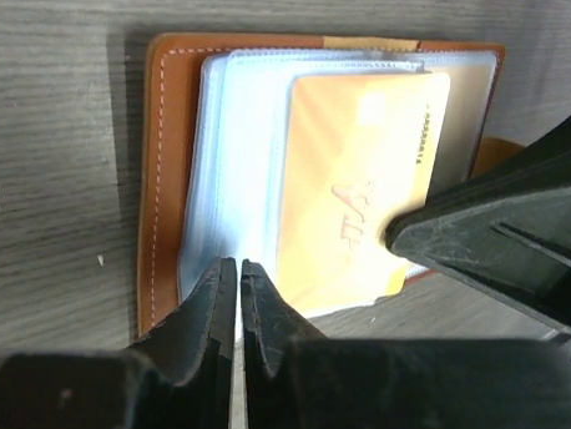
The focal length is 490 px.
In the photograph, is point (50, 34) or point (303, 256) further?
point (303, 256)

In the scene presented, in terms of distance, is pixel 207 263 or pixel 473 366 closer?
pixel 473 366

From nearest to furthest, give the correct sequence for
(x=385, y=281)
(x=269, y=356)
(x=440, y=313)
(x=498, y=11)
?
(x=269, y=356), (x=385, y=281), (x=498, y=11), (x=440, y=313)

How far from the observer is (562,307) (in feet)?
0.626

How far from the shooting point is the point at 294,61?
0.442 feet

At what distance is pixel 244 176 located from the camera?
13.8 centimetres

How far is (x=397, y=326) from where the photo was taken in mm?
252

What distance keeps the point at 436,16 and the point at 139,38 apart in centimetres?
12.2

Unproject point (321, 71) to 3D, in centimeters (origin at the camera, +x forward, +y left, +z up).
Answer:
(14.1, -1.0, 4.1)

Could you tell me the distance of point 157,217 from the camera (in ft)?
0.428

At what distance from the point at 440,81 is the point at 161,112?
9.7 cm

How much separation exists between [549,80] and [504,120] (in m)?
0.044

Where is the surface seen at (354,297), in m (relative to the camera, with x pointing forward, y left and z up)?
(0.183, -0.025, -0.030)

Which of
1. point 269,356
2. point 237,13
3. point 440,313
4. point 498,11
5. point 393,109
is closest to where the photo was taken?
point 269,356

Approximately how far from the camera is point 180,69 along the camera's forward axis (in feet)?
0.391

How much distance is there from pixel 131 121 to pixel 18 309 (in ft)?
0.182

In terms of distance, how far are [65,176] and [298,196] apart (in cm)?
6.8

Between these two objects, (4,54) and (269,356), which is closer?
(269,356)

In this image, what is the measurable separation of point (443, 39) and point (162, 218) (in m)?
0.134

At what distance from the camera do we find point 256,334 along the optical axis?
0.087 metres

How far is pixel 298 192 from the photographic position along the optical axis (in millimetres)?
151

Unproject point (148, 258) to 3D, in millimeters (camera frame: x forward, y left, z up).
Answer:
(134, 38, -12)

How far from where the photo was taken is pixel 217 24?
5.06 inches
